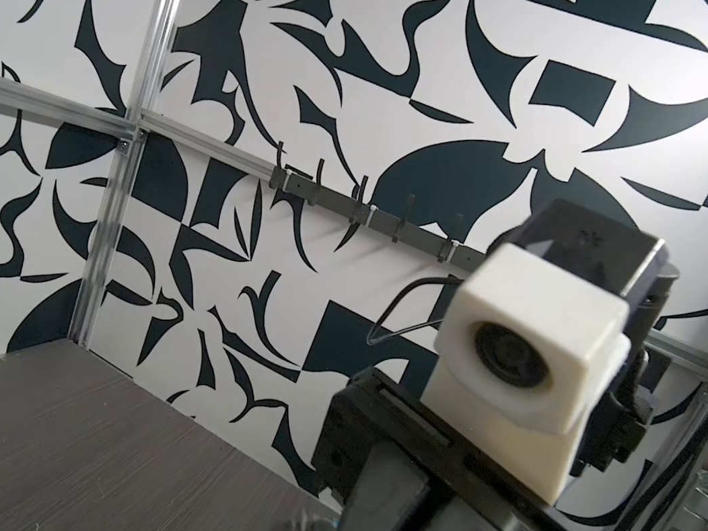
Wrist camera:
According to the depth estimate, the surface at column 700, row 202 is 26.8 in from the camera.
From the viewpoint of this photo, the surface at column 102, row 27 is 28.3 in away.
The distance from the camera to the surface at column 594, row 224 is 4.7 in.
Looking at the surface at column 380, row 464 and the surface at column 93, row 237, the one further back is the surface at column 93, row 237.
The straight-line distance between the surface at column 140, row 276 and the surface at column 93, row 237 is 4.6 in.
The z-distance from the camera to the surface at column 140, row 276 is 34.5 in.
